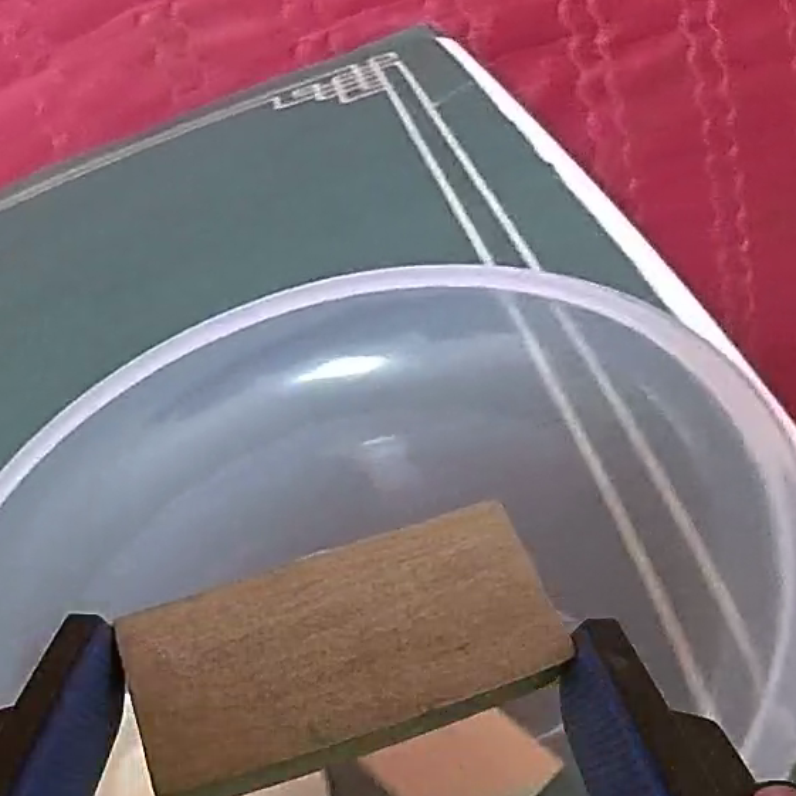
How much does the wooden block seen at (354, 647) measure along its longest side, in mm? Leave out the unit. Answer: 58
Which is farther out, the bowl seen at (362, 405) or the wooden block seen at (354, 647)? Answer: bowl
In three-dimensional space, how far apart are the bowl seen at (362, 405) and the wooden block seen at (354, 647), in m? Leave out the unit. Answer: 0.161
